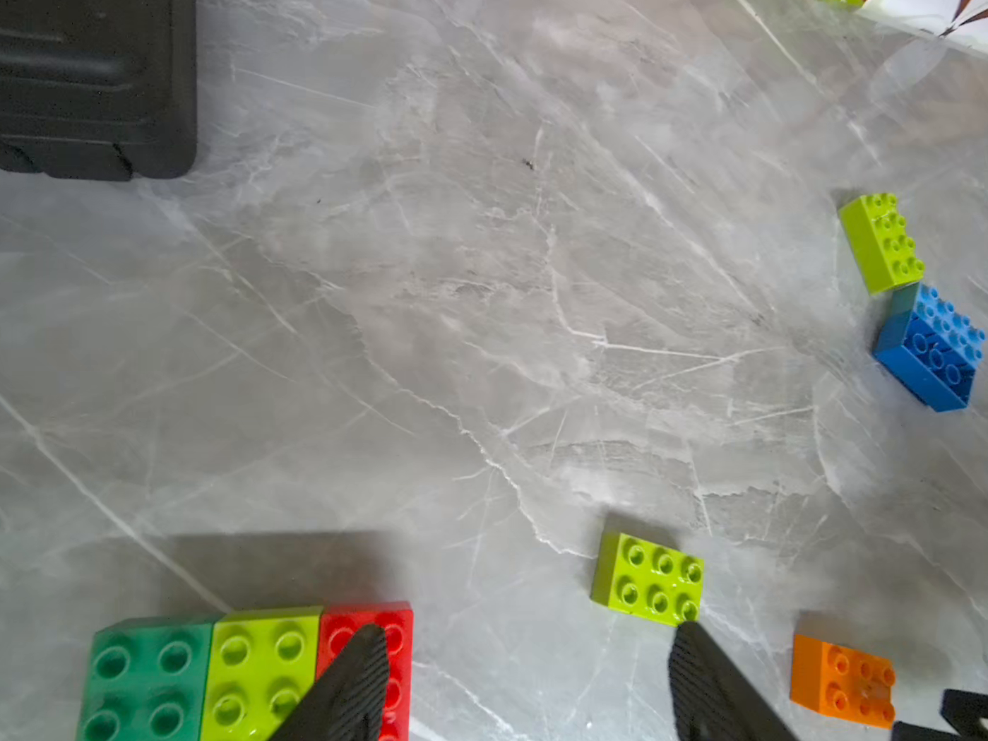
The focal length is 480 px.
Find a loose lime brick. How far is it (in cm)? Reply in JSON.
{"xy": [651, 581], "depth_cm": 22.4}
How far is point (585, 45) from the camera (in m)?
0.31
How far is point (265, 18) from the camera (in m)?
0.25
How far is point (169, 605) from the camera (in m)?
0.18
